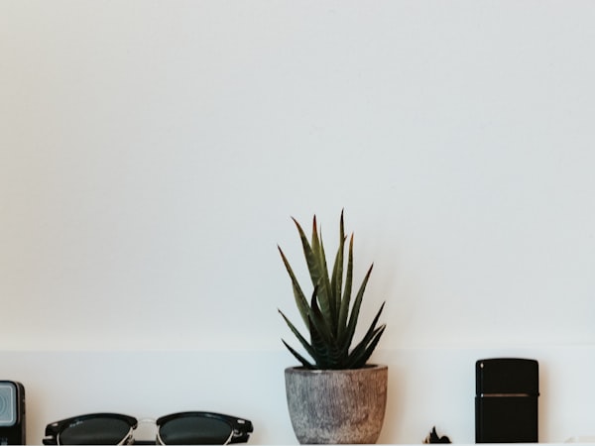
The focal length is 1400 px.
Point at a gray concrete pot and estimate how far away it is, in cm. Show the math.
Location: (336, 403)
Endpoints: (288, 403), (386, 403)
Span in pixels = 386 - 288 = 98 px
Real span ≈ 6.4 cm
Depth = focal length · real span / span in pixels = 1400 · 6.4 / 98 = 91.4 cm
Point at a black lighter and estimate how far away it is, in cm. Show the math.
Location: (507, 400)
Endpoints: (507, 442), (508, 358)
Span in pixels = √((508 - 507)² + (442 - 358)²) = 84 px
Real span ≈ 5.7 cm
Depth = focal length · real span / span in pixels = 1400 · 5.7 / 84 = 95.0 cm
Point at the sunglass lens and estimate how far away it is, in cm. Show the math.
Location: (95, 432)
Endpoints: (59, 436), (130, 428)
Span in pixels = √((130 - 59)² + (436 - 428)²) = 71 px
Real span ≈ 4.8 cm
Depth = focal length · real span / span in pixels = 1400 · 4.8 / 71 = 94.6 cm
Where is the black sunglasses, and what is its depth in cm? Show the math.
Location: (164, 433)
Endpoints: (47, 431), (251, 427)
Span in pixels = √((251 - 47)² + (431 - 427)²) = 204 px
Real span ≈ 13.7 cm
Depth = focal length · real span / span in pixels = 1400 · 13.7 / 204 = 94.0 cm
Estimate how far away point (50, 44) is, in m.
0.980
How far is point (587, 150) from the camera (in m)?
0.972
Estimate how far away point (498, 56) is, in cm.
97.4
